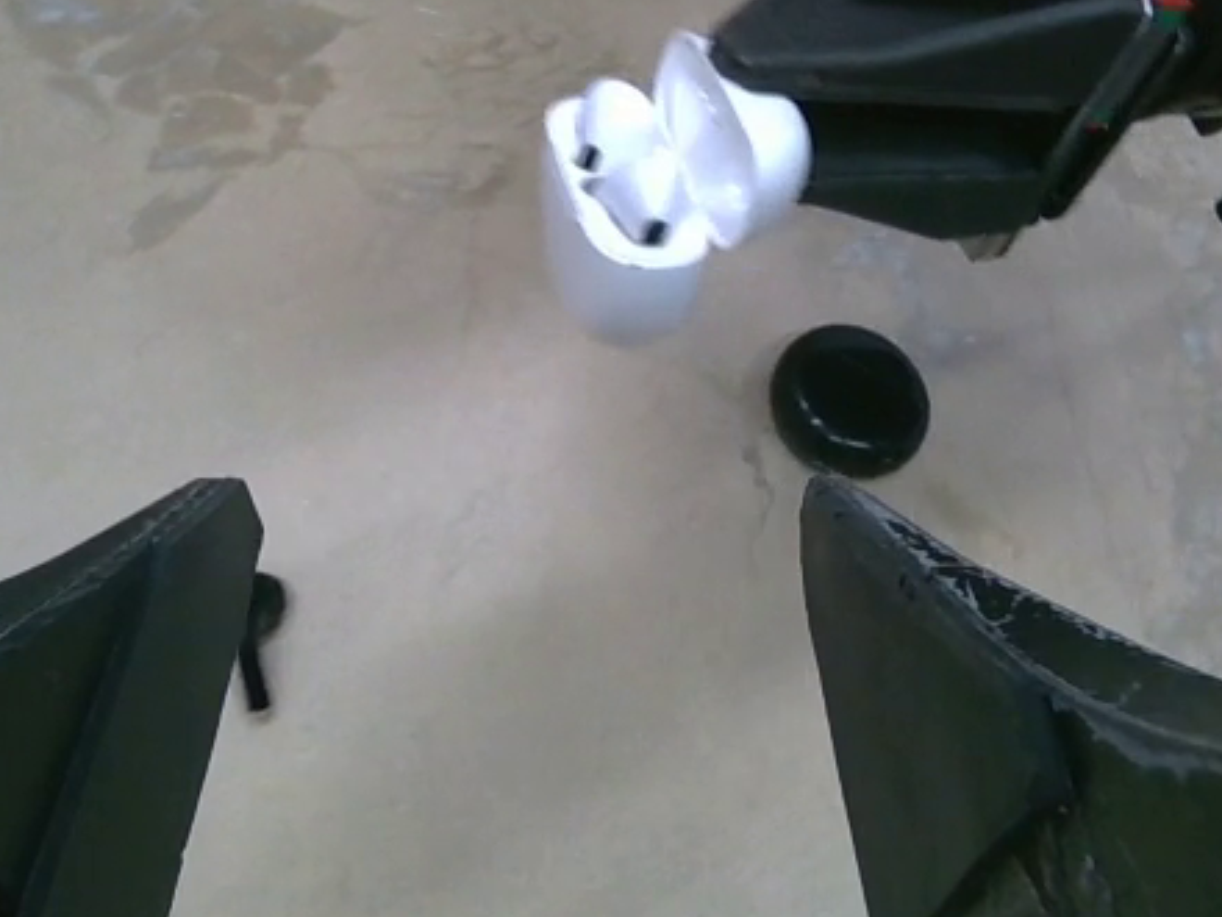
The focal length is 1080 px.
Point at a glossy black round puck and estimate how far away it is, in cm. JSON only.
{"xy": [848, 404], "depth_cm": 31.9}
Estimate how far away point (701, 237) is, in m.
0.176
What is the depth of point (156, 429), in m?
0.283
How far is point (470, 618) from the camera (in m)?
0.278
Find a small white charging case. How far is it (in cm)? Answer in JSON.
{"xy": [634, 215], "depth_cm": 17.6}
